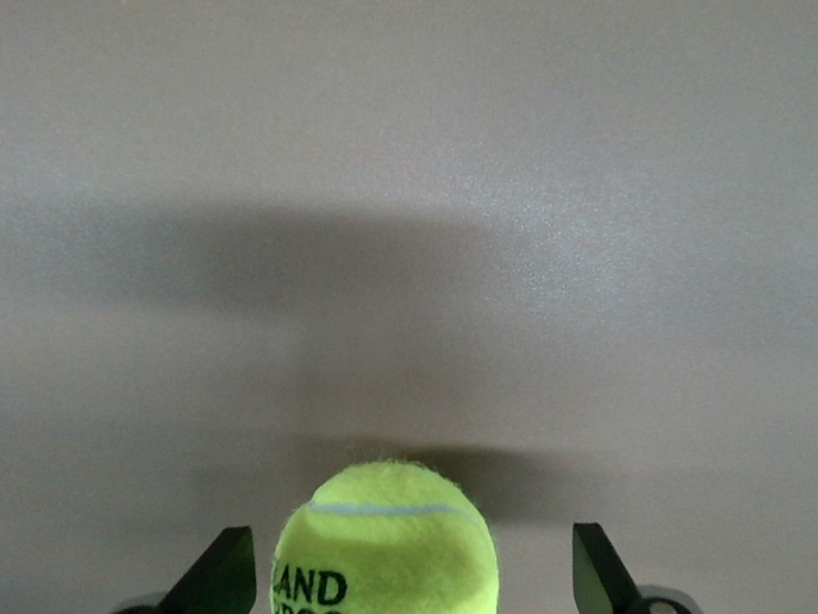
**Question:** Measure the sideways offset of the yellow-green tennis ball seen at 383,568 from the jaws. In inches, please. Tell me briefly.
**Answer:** About 0.2 inches left, I think.

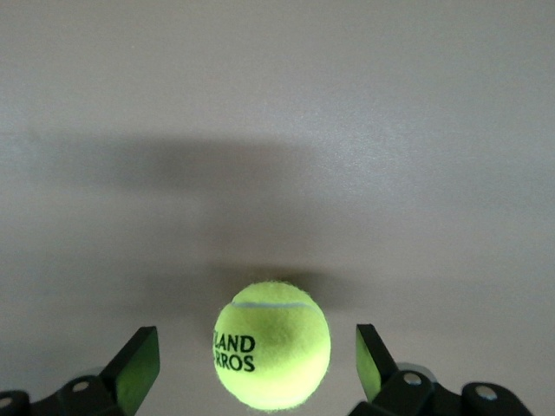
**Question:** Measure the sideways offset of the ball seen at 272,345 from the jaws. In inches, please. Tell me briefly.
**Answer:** About 0.3 inches right, I think.

